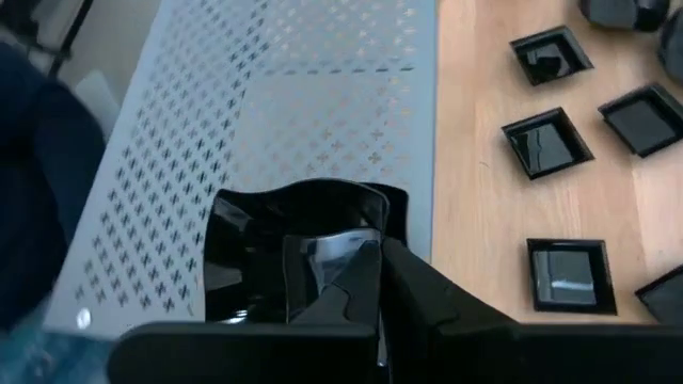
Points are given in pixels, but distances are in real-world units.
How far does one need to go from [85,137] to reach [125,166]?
1.396 ft

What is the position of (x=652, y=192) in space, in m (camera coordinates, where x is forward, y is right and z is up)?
(0.315, 0.285, 0.002)

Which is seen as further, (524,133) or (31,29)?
(31,29)

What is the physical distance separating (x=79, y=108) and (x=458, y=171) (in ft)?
2.029

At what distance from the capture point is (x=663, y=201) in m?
0.311

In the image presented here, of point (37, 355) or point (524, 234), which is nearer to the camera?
point (524, 234)

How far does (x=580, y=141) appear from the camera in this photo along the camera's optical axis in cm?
33.0

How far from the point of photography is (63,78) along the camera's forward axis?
5.215ft

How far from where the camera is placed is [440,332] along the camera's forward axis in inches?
2.22

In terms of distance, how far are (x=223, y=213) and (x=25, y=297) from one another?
57.5 cm

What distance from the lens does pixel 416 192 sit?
19.7cm

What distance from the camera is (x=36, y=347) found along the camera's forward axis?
1.679 ft

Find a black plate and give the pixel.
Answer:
[294, 250]

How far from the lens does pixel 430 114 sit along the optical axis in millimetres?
212

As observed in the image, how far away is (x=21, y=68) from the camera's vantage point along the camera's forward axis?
0.520 metres

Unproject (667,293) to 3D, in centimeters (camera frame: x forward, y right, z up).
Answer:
(28.1, 26.7, -8.2)

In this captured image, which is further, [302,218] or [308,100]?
[308,100]

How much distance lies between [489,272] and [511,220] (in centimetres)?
5.6
